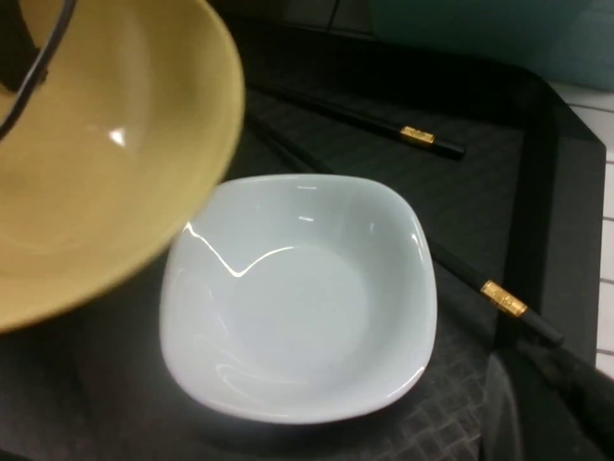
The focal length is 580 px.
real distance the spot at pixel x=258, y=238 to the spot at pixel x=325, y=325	60 mm
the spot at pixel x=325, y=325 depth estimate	294 mm
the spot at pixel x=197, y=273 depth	290 mm
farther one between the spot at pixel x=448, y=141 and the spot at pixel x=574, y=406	the spot at pixel x=448, y=141
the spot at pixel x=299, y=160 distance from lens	361 mm
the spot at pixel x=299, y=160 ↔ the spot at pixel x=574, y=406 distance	284 mm
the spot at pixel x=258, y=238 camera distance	312 mm
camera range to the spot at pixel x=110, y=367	291 mm
